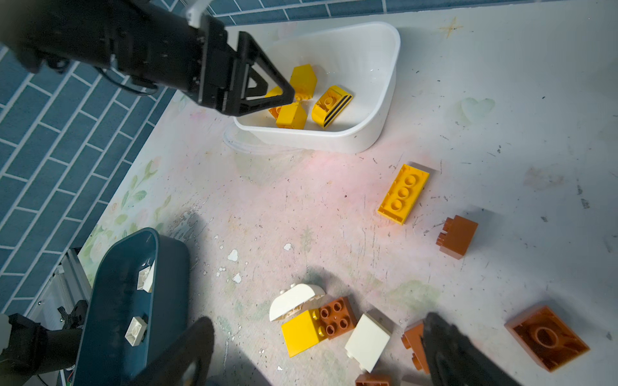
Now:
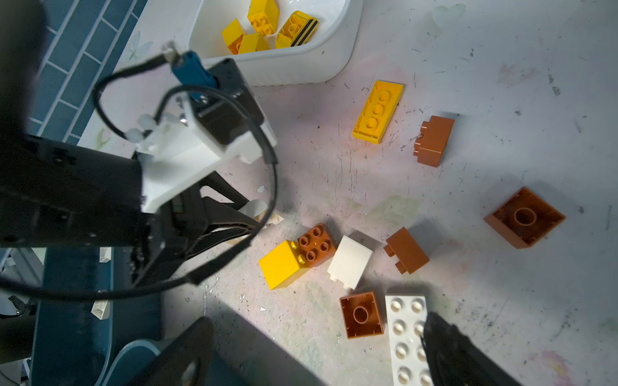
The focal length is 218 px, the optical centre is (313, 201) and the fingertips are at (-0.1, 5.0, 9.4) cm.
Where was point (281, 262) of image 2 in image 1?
[302, 332]
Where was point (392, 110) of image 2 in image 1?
[417, 195]
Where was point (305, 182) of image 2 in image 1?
[329, 248]
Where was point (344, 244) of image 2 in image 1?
[363, 323]
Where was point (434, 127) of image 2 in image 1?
[457, 227]
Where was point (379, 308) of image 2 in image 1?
out of view
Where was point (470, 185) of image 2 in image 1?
[492, 285]
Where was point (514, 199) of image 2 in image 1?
[536, 316]
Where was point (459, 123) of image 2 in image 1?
[483, 218]
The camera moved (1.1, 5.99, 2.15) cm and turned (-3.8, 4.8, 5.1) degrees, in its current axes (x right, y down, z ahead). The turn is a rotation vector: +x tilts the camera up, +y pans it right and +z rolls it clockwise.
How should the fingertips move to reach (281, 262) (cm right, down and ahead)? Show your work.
In image 1: (302, 332)
Lens distortion: small, but non-square pixels can throw off triangulation
Estimated depth: about 22.1 cm
Right of the camera: about -3.3 cm
Down from the camera: about 5.8 cm
Offset = (right, down, depth) - fingertips = (-3.3, 5.8, 22.1) - (-0.1, 5.0, 9.4) = (-3.2, 0.8, 12.7) cm
Between the fingers? no
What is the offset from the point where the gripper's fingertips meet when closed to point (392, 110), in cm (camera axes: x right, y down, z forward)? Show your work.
In image 1: (417, 195)
Lens distortion: small, but non-square pixels can throw off triangulation
Estimated depth: about 23.7 cm
Right of the camera: about 8.5 cm
Down from the camera: about -9.2 cm
Offset = (right, down, depth) - fingertips = (8.5, -9.2, 23.7) - (-0.1, 5.0, 9.4) = (8.6, -14.2, 14.3) cm
Between the fingers? no
